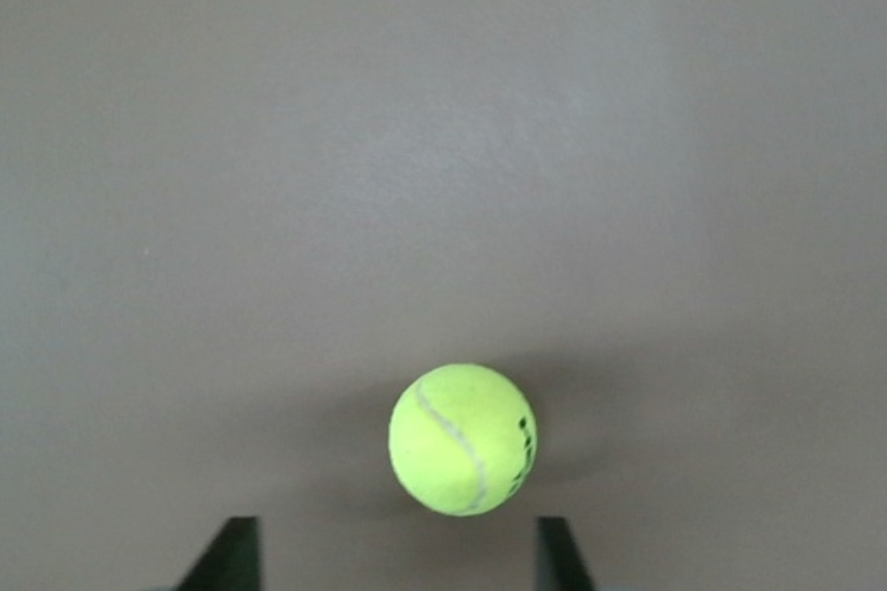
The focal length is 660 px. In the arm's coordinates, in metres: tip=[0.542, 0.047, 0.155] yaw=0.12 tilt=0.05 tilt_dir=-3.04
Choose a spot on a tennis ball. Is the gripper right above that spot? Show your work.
Tennis ball: at (463, 438)
Where the gripper would land: (425, 428)
Gap right in the image ≈ 0.016 m
Gap up in the image ≈ -0.003 m
Image right, in the arm's axes = (cos(yaw), sin(yaw)) = (cos(0.12), sin(0.12)) = (0.993, 0.120)
Image up, in the arm's axes = (-sin(yaw), cos(yaw)) = (-0.120, 0.993)
Move = gap right * image right + gap up * image up = 0.016 * (0.993, 0.120) + (-0.003) * (-0.120, 0.993) = (0.016, -0.001) m
Target = tip + move = (0.542, 0.047) + (0.016, -0.001) = (0.558, 0.046) m
Distance to move = sqrt(0.016^2 + (-0.001)^2) = 0.016 m
Lined up (within 0.02 m)? 0.016 < 0.02, so yes
